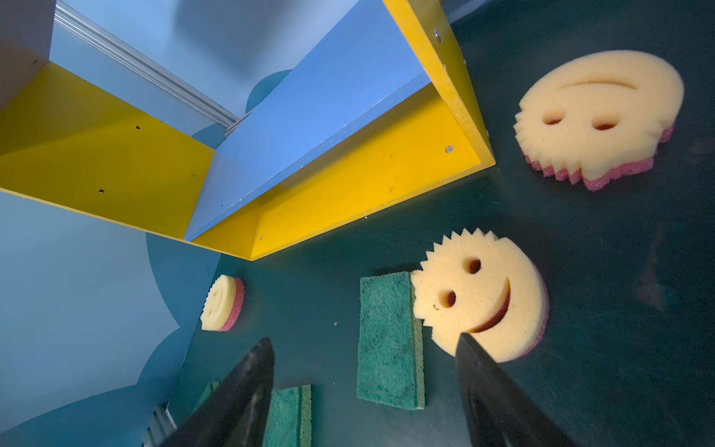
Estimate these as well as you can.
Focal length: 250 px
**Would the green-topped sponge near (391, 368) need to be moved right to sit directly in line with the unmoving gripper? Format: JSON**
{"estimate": false}

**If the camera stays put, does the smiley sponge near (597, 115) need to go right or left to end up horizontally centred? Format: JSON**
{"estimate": "left"}

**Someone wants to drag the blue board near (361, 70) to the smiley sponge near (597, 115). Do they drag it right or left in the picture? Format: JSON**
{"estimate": "right"}

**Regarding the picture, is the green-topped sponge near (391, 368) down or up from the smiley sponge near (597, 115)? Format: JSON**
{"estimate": "down"}

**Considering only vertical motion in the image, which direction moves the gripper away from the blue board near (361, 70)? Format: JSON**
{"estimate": "down"}

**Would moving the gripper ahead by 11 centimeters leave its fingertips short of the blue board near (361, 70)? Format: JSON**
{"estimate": true}

